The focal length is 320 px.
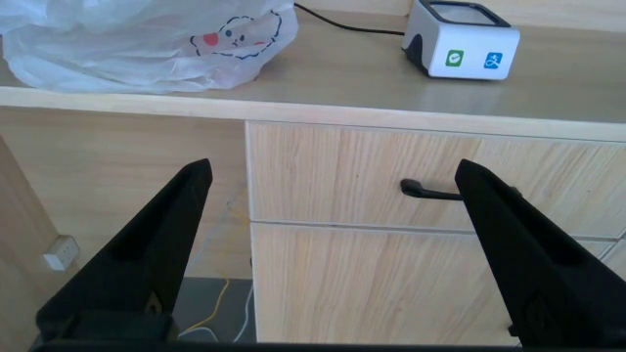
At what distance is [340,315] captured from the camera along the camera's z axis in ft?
1.575

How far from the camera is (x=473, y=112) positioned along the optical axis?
286mm

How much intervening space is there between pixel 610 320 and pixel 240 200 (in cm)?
89.5

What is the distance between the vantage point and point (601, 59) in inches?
19.40

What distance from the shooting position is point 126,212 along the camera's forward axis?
0.974 m

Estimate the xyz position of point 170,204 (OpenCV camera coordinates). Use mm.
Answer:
(-46, 7, 100)

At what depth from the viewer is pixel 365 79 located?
1.092 ft

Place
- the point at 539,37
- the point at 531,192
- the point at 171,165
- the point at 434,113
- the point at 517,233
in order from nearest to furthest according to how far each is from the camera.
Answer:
the point at 517,233
the point at 434,113
the point at 531,192
the point at 539,37
the point at 171,165

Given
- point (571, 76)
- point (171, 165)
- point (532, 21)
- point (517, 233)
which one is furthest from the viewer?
point (171, 165)

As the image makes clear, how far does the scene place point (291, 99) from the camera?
27.7cm

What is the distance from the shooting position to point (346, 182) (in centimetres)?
32.8

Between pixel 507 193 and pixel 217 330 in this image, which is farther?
pixel 217 330

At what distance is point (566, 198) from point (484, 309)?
0.224 meters

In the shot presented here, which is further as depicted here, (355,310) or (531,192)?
(355,310)

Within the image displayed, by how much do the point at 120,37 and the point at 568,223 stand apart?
502mm

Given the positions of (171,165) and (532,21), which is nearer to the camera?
(532,21)

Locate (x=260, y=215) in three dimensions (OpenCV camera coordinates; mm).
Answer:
(-63, 36, 354)

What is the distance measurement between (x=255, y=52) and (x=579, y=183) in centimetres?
36.4

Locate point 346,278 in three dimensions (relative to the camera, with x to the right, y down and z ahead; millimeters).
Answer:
(40, 128, 429)

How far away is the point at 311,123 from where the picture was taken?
27.8cm

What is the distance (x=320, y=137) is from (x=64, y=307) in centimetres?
24.3

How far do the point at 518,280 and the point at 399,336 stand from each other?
48.9cm

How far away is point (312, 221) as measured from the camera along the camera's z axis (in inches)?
14.26
